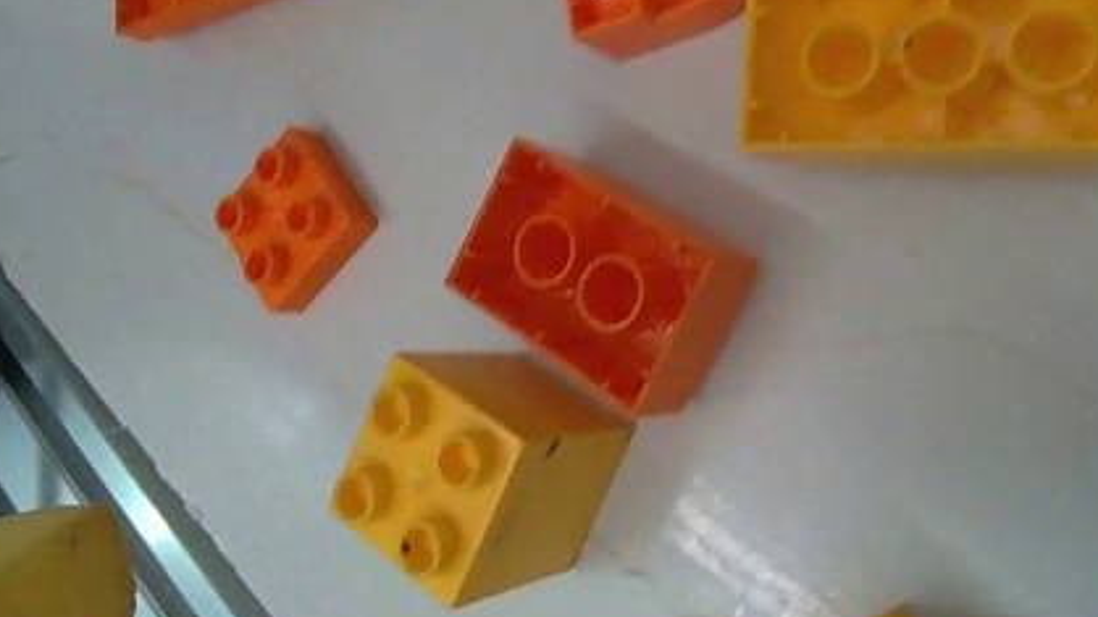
(1) After a horizontal flip of the picture, which one should I tell a viewer is the leftmost, the yellow cube located at (476, 481) or the orange brick located at (295, 219)?
A) the yellow cube
B) the orange brick
Solution: A) the yellow cube
(2) Suppose the orange brick located at (295, 219) and a cup placed at the exact middle of the image trade positions. Which way does the orange brick located at (295, 219) travel, right or left?
A) left
B) right
Solution: B) right
